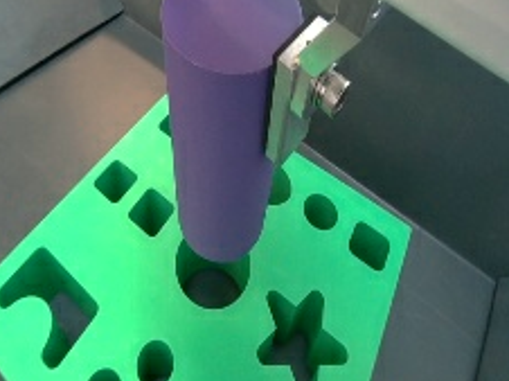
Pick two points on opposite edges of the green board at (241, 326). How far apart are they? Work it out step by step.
Actual size ≈ 23.8 cm
Endpoints: (26, 237), (367, 379)
Size in pixels = √((367 - 26)² + (379 - 237)²) = 369 px
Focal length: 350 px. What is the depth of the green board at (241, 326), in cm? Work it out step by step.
Depth = focal length × actual size / size in pixels = 350 × 23.8 / 369 = 22.6 cm
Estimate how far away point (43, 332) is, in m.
0.217
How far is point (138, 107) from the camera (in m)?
0.404
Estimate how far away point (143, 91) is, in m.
0.419
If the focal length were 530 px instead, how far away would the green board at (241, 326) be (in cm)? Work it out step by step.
Depth = focal length × actual size / size in pixels = 530 × 23.8 / 369 = 34.2 cm
